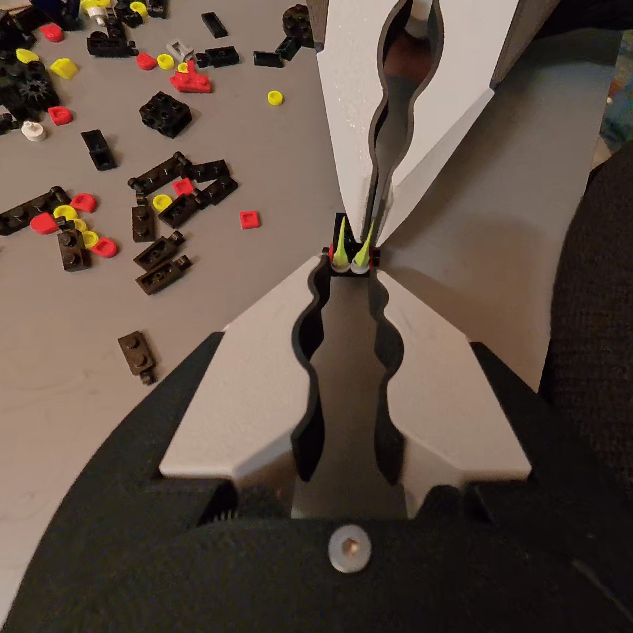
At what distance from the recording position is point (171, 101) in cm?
18.3

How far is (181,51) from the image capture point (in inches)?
7.79

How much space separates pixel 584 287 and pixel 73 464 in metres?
0.24

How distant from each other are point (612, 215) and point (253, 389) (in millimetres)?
220

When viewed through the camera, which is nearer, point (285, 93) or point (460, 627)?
point (460, 627)

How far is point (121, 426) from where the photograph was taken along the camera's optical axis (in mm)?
78

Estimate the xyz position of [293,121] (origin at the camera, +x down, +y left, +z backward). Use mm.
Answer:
(-109, 11, -198)

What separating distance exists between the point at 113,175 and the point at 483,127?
20.9 cm

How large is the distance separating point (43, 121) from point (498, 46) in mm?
198

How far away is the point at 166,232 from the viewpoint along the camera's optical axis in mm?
171

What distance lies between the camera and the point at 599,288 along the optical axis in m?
0.17

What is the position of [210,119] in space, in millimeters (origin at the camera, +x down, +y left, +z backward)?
(-103, 53, -191)

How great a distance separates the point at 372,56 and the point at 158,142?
118mm

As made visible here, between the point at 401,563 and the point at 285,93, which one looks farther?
the point at 285,93

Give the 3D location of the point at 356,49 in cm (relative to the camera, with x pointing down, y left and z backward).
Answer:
(-8.8, -1.4, -11.4)

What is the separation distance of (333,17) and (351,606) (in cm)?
14.9

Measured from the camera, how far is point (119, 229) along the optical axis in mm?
169

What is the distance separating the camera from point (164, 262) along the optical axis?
0.531 ft

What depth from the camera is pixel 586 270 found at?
0.17 metres

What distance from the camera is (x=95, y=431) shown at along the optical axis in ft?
0.48
